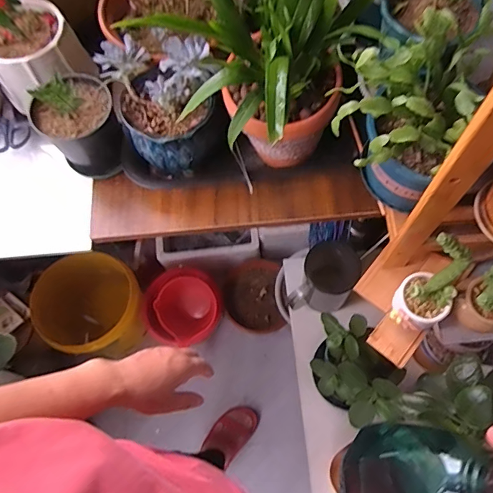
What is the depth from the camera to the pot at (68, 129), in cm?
60.9
